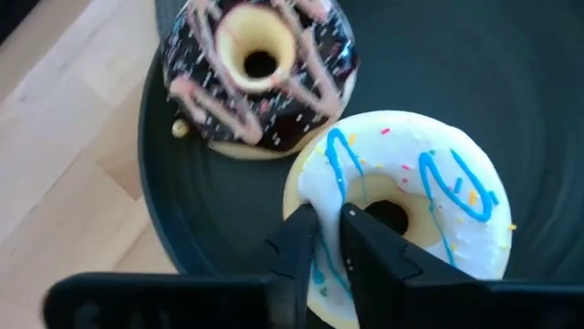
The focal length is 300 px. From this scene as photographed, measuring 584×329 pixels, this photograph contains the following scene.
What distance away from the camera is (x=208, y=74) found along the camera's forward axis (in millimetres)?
118

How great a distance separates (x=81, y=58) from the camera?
0.574ft

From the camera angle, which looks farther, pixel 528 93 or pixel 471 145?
pixel 528 93

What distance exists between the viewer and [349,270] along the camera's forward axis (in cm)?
8.2

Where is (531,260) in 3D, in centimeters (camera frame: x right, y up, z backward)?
(9.2, -3.6, -11.3)

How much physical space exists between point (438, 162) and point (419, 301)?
0.203ft

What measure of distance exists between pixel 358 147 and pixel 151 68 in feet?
0.323

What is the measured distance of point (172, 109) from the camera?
133mm

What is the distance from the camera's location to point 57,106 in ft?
0.559

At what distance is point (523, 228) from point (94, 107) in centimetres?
21.9

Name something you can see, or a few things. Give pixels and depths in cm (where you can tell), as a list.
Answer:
- white donut (411, 210): 10.7 cm
- chocolate donut (260, 78)

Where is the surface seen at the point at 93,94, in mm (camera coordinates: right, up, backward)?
(-116, 42, -169)

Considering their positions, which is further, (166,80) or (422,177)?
(166,80)

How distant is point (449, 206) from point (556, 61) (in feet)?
0.300

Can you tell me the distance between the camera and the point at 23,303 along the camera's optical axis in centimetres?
14.7

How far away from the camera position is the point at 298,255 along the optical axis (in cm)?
6.7

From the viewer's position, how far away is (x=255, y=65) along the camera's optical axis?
136mm

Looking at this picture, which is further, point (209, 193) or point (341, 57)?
point (209, 193)
